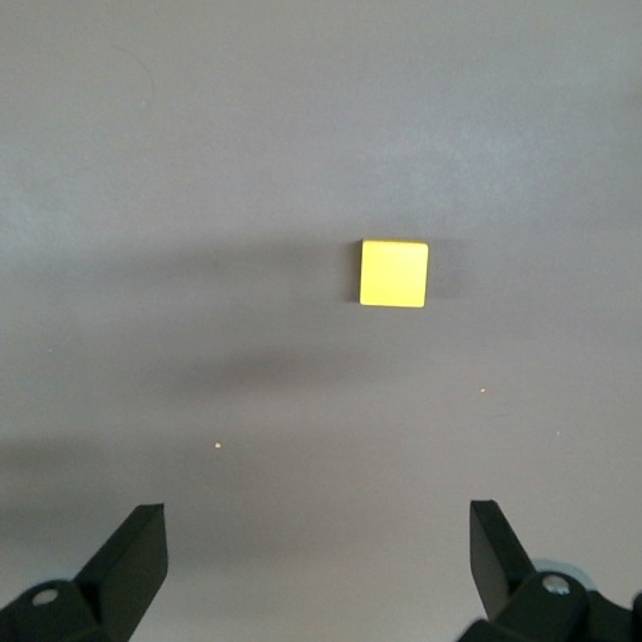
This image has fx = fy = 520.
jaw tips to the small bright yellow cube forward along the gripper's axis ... 10 in.
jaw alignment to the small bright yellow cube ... Right: 2 in; up: 3 in.
